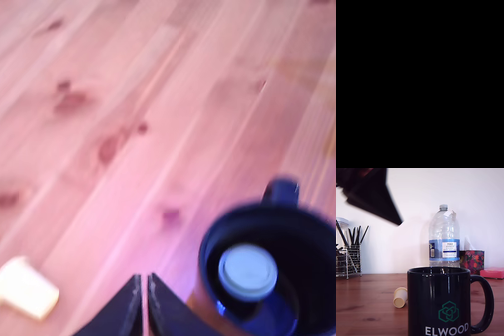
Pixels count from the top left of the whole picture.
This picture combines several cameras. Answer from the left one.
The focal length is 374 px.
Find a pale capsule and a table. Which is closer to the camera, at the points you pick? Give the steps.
Pale capsule: at (247, 271), depth ~ 24.1 cm
Table: at (110, 100), depth ~ 39.5 cm
Comparison: 24.1 < 39.5
Answer: pale capsule
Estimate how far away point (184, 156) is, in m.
0.351
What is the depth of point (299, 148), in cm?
34.2
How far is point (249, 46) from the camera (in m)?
0.410
